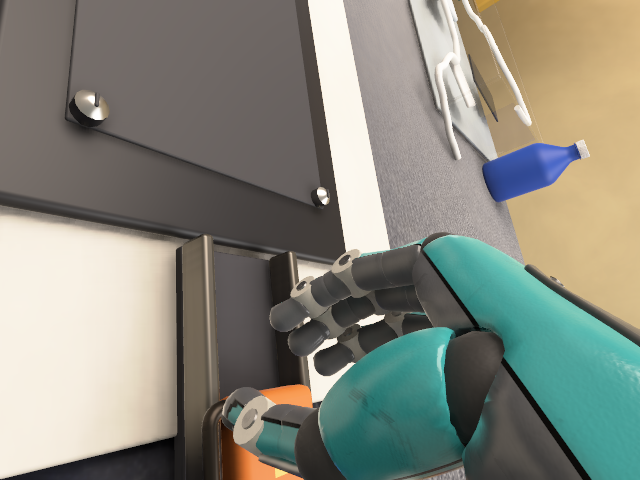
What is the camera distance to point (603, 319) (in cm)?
5.2

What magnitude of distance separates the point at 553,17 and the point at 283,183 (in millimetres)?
2381

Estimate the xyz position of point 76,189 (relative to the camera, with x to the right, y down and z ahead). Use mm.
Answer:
(-115, -24, 181)

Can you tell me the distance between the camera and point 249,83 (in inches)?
11.93

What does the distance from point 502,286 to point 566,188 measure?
6.967 feet

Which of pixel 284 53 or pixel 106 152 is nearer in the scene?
pixel 106 152

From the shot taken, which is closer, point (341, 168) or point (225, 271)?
point (225, 271)

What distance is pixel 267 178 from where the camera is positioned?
28.6 cm

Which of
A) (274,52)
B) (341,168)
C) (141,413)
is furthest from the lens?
(341,168)

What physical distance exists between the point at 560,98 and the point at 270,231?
7.106 feet

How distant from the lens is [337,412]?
0.06 m

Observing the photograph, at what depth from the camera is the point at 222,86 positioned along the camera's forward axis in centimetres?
27.7

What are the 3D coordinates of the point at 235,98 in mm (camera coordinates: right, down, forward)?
(-63, -105, 284)

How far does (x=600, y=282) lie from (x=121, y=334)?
201.3cm

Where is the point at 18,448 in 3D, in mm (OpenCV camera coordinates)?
(-115, 79, 145)

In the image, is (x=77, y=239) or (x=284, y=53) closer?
(x=77, y=239)

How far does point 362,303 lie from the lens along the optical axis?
0.392 ft

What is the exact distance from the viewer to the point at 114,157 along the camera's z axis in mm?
200

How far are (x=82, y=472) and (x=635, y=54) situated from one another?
239.6 centimetres

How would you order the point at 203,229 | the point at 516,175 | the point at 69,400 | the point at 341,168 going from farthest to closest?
the point at 516,175 → the point at 341,168 → the point at 203,229 → the point at 69,400

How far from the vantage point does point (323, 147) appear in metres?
0.37

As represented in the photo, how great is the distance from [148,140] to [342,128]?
256 mm

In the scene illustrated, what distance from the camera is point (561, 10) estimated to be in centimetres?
197.4
